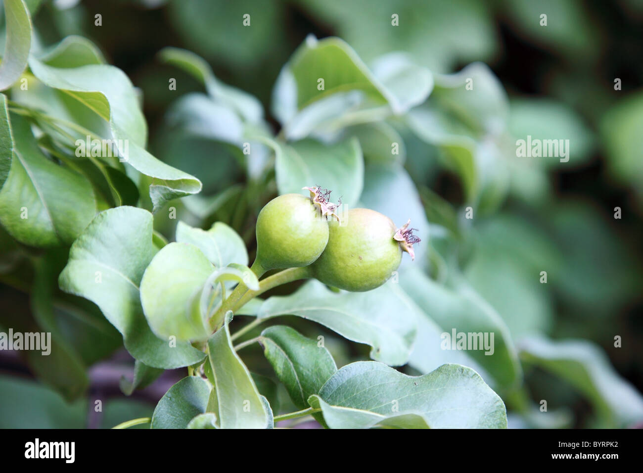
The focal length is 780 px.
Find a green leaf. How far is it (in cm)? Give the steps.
Location: (411, 398)
Endpoints: (312, 398), (503, 404)
Size in the image = √((503 - 312)² + (404 - 398)²) = 191 px
True size ≈ 6.6 cm
Depth = focal length · true size / size in the image = 780 · 6.6 / 191 = 27.0 cm
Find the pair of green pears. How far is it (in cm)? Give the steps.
Location: (330, 241)
Endpoints: (257, 226), (413, 256)
Size in the image = √((413 - 257)² + (256 - 226)²) = 159 px
True size ≈ 5.2 cm
Depth = focal length · true size / size in the image = 780 · 5.2 / 159 = 25.5 cm
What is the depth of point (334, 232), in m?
0.259
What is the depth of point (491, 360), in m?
0.378
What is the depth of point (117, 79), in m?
0.305
